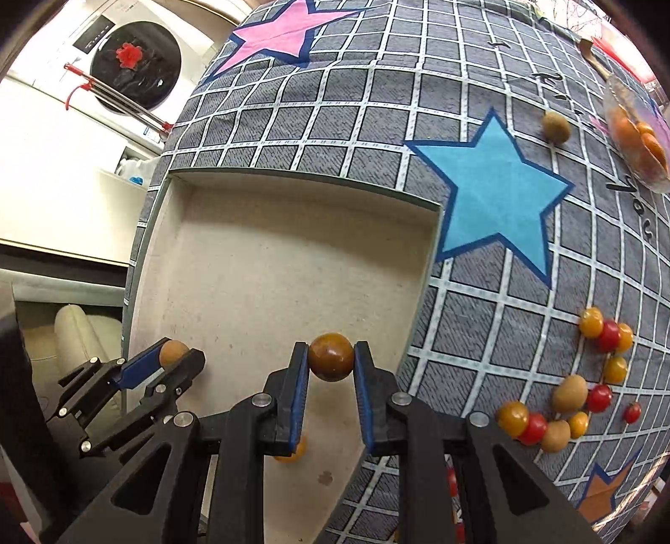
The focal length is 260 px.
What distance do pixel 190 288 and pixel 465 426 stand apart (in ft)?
0.66

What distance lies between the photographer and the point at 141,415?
0.09 meters

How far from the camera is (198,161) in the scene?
0.21 metres

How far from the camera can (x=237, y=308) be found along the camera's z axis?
17.1 cm

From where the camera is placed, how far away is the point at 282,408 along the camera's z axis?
0.241ft

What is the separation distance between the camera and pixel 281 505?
0.14 m

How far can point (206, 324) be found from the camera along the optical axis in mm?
176

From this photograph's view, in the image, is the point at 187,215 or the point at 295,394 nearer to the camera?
the point at 295,394

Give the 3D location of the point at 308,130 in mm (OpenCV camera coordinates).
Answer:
(-20, -111, 181)

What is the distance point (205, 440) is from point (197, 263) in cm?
15.7

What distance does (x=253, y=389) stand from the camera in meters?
0.16

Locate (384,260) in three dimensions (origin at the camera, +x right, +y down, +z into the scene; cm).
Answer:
(2.9, -0.7, 15.1)

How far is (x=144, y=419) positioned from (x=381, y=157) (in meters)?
0.21

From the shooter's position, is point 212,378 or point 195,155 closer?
point 212,378

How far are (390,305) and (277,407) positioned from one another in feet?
0.30

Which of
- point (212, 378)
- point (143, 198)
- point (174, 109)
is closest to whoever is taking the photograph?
point (212, 378)

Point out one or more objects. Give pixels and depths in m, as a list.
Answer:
- cloth (378, 103): 0.169 m

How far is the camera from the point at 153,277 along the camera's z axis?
182mm
